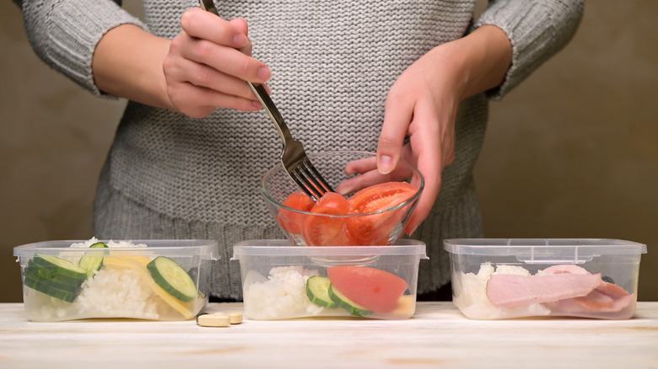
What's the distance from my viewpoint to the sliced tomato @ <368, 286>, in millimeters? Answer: approx. 849 mm
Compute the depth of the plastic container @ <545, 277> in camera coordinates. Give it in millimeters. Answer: approx. 850 mm
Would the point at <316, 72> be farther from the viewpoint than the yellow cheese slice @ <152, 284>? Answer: yes
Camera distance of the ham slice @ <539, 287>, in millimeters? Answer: approx. 850 mm
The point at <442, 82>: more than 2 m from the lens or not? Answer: no
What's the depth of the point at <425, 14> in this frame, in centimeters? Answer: approx. 106.6 cm
